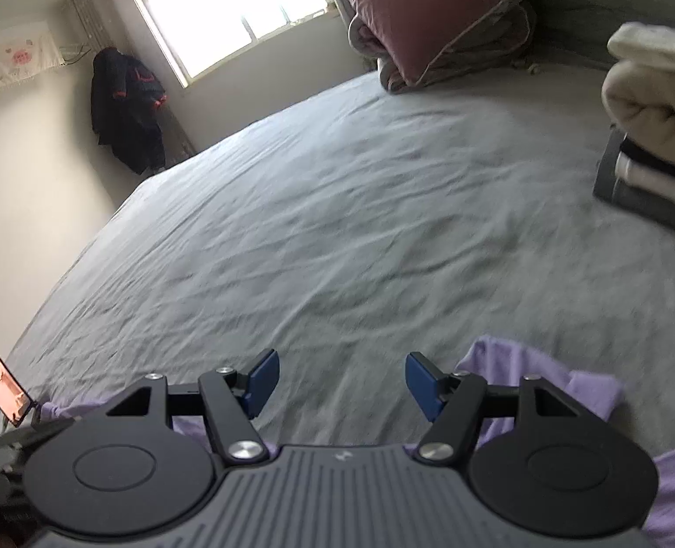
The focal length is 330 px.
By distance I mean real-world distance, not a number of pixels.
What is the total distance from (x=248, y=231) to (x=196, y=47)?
8.477 ft

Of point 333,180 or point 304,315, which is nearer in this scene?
point 304,315

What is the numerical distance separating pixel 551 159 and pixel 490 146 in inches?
3.51

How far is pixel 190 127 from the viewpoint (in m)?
2.349

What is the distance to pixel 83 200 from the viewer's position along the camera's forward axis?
1770mm

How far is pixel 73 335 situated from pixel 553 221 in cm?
82.8

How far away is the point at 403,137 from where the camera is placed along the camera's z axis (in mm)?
482

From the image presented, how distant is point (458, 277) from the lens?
23.7 centimetres

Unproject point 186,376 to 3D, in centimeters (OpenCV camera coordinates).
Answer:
(-14.4, 9.8, 27.7)

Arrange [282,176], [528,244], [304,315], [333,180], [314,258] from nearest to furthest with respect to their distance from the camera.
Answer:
[528,244] < [304,315] < [314,258] < [333,180] < [282,176]

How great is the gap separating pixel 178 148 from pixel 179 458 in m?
2.880

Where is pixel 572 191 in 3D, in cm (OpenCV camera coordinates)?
(22.3, -8.0, 24.4)

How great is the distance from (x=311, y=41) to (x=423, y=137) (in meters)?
2.133

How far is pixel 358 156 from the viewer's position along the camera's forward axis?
49.7 centimetres

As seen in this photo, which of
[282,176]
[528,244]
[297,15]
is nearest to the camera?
[528,244]

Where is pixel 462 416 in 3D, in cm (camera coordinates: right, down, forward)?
(2.9, 3.3, 6.6)

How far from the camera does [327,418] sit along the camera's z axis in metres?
0.192

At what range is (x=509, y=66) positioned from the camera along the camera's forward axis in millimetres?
611

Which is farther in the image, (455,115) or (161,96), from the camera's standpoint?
(161,96)

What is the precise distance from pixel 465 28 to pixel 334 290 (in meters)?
0.612

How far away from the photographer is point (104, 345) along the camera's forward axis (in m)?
0.412

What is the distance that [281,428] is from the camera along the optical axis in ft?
0.651
